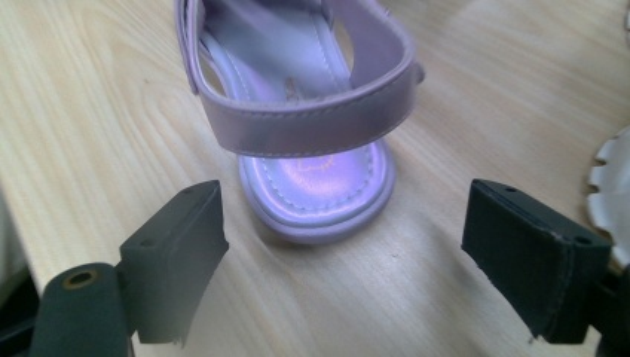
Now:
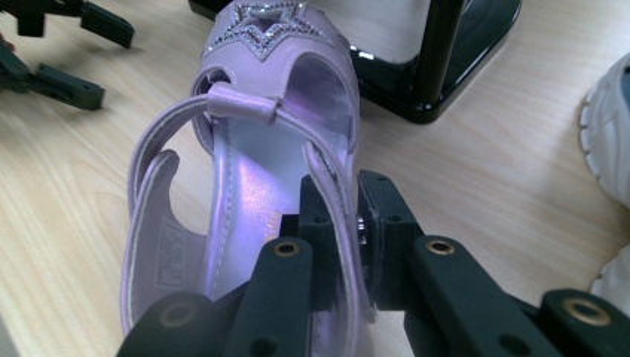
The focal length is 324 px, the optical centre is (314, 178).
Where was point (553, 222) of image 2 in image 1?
[573, 89]
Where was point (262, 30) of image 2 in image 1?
out of view
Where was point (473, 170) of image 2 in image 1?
[494, 33]
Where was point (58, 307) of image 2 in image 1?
[24, 96]
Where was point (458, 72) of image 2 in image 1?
out of view
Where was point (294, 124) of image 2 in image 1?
out of view
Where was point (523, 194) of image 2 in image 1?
[546, 60]
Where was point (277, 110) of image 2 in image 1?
out of view
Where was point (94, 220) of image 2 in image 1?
[76, 30]
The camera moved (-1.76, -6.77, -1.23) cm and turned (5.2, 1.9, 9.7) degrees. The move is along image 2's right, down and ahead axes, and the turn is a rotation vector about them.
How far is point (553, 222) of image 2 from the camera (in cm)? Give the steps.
Same point in image 1: (573, 89)
Lens distortion: small
Corrected for the turn = (573, 89) rotated by (-5.2, -1.9, -9.7) degrees = (534, 83)
Parallax in y = 83 - 222 = -139 px
Pixels from centre = 83 - 178 = -95 px
Depth = (focal length * move down - pixels from centre * move ahead) / parallax = (324 * (-6.77) - (-95) * (-1.23)) / (-139) = (-2193.48 - 116.85) / (-139) = -2310.33 / (-139) = 16.6 cm
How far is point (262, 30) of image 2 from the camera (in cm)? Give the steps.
Same point in image 1: out of view, so can't triangulate
Depth by eye: about 12.3 cm
